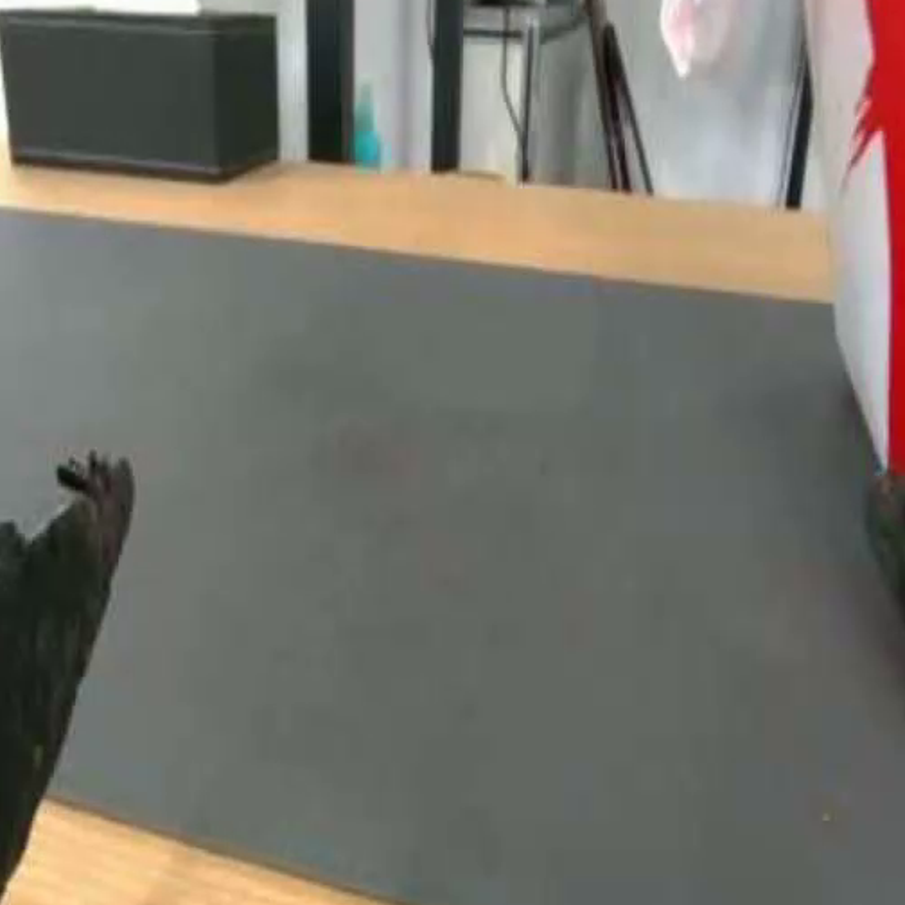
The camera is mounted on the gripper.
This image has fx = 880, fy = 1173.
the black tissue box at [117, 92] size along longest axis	231 mm
